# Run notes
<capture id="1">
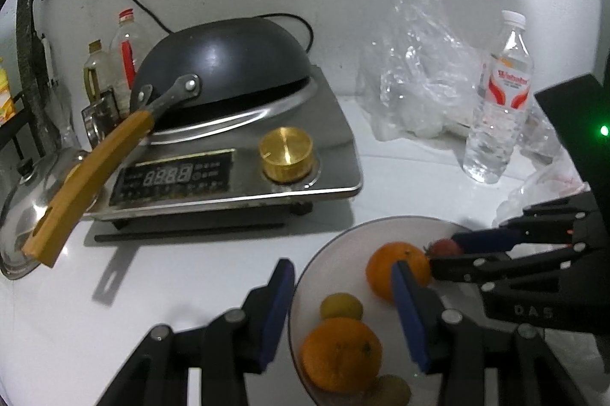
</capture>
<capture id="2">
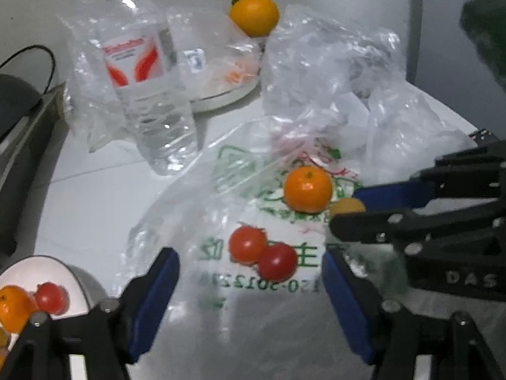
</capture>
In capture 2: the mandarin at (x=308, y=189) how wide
1.6 inches.
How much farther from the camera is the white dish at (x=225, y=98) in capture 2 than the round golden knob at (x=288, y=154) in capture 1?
6.4 inches.
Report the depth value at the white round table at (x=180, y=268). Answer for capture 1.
8.0 inches.
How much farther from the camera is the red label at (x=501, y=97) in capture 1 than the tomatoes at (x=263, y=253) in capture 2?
2.7 inches.
